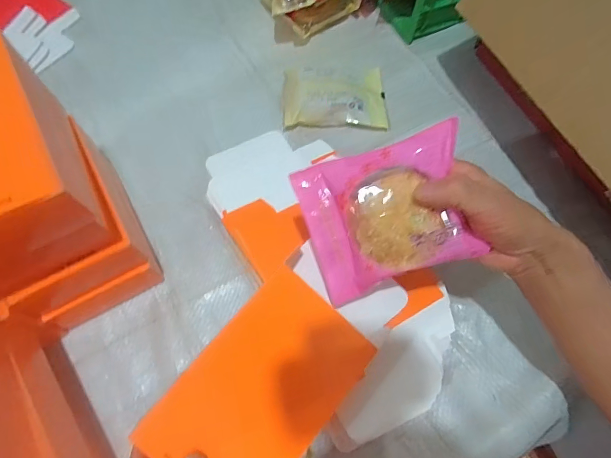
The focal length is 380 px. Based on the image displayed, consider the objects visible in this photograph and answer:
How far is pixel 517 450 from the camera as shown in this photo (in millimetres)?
318

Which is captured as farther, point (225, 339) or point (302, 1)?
point (302, 1)

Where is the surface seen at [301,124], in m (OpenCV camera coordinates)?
(-0.004, -0.126, 0.457)

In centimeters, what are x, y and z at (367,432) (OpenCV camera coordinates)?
(5.1, 16.9, 31.5)

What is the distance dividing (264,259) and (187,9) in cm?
42.8

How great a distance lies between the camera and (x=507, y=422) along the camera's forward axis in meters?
0.330

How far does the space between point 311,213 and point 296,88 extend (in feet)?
0.800

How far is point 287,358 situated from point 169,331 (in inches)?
6.21

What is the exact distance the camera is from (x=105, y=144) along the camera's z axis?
0.448m

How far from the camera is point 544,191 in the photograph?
0.448 metres

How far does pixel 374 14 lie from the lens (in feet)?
1.809

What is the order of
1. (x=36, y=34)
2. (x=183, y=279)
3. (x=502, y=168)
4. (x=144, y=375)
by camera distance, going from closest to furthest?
1. (x=144, y=375)
2. (x=183, y=279)
3. (x=502, y=168)
4. (x=36, y=34)

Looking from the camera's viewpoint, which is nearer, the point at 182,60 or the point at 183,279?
the point at 183,279

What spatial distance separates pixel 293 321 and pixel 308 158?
0.228 metres

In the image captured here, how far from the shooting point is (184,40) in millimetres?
539

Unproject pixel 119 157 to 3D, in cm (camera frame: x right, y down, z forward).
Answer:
(-21.5, -8.3, 44.1)

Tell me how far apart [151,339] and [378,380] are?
8.49 inches

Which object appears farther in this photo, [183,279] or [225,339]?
[183,279]

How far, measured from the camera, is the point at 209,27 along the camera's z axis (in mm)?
547

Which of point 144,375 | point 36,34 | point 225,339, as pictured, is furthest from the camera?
point 36,34

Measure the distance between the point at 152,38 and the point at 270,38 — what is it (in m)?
0.169

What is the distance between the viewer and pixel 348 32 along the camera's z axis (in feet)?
1.764

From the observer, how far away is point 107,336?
0.366 m
